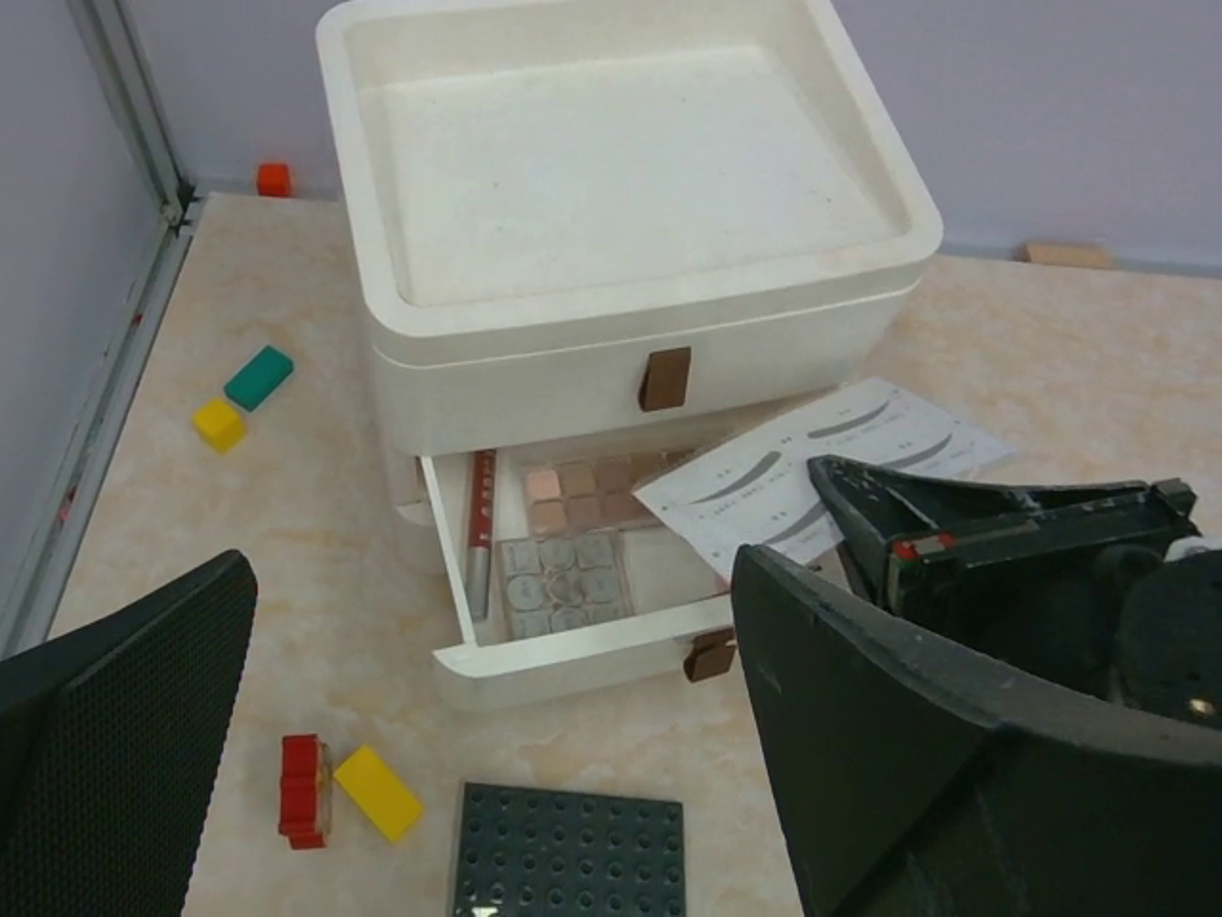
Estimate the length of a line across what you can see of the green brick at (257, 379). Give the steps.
True size ~ 5.2 cm
Edges: (235, 402), (283, 354)
Size in the image = sqrt((283 - 235)**2 + (402 - 354)**2) = 68 px
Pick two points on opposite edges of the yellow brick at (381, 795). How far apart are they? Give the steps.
True size ~ 5.1 cm
Edges: (349, 758), (409, 827)
Size in the image = sqrt((409 - 349)**2 + (827 - 758)**2) = 91 px
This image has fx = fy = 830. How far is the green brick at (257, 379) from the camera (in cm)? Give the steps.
Depth = focal length * true size / size in the image = 830 * 5.2 / 68 = 63.5 cm
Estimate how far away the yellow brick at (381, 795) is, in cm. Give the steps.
Depth = focal length * true size / size in the image = 830 * 5.1 / 91 = 46.5 cm
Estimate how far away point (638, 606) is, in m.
0.440
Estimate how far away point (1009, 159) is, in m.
0.680
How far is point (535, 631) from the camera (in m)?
0.436
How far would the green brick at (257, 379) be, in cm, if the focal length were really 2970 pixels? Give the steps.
Depth = focal length * true size / size in the image = 2970 * 5.2 / 68 = 227.1 cm
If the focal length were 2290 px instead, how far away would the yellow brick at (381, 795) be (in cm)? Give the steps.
Depth = focal length * true size / size in the image = 2290 * 5.1 / 91 = 128.3 cm
